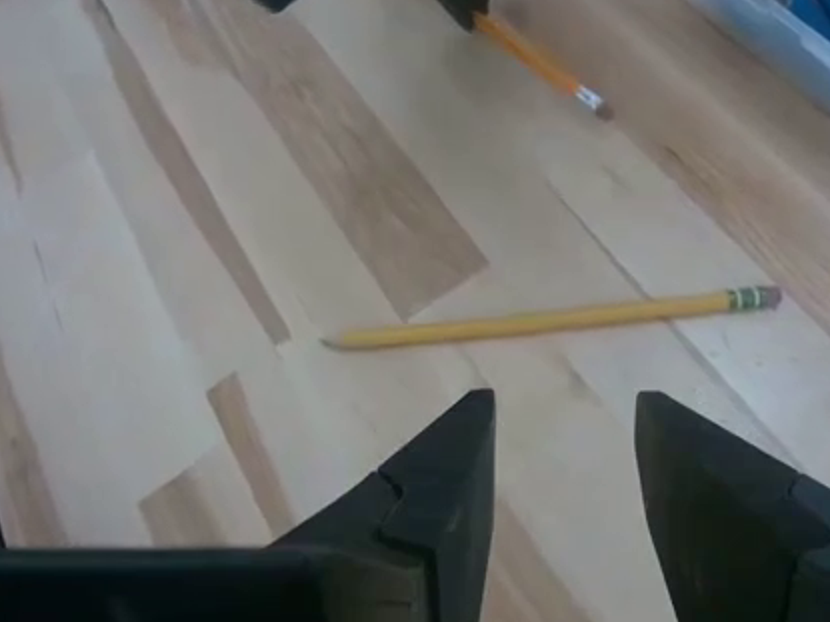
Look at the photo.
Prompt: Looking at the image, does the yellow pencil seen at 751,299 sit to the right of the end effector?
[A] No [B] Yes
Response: B

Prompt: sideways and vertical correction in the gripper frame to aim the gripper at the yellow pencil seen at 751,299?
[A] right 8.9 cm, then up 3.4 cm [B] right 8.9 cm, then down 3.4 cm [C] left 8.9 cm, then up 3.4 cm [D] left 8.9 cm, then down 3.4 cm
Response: B

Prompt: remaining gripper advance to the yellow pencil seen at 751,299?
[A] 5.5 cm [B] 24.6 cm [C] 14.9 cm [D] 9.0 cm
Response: C

